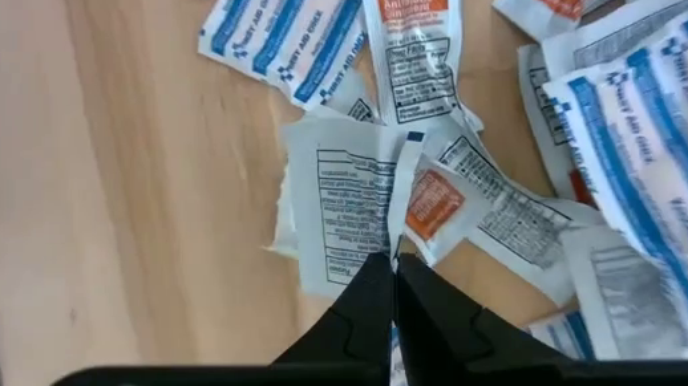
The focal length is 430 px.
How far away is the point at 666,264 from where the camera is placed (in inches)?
4.25

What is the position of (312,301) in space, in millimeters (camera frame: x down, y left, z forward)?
(38, 11, 151)

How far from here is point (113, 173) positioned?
16.9cm

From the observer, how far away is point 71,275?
0.175m

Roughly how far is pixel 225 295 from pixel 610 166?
0.430 ft

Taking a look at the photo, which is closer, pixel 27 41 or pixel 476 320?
pixel 476 320

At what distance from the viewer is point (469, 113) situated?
0.440 ft

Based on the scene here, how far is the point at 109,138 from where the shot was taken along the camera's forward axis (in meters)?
0.169

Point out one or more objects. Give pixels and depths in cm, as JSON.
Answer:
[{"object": "small orange-labelled packet", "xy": [436, 206], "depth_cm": 13.5}]

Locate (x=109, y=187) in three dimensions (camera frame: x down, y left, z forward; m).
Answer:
(-0.002, 0.090, 0.170)

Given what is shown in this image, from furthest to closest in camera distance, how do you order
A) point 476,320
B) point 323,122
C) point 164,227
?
point 164,227
point 323,122
point 476,320

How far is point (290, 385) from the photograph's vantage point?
0.111 feet

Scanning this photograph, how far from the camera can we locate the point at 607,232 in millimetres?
115

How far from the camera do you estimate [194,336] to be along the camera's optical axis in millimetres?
163

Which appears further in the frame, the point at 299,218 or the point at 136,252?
the point at 136,252

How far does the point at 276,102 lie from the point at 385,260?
7.5 cm

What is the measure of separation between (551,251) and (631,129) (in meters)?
0.040

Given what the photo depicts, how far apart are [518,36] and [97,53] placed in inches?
5.99
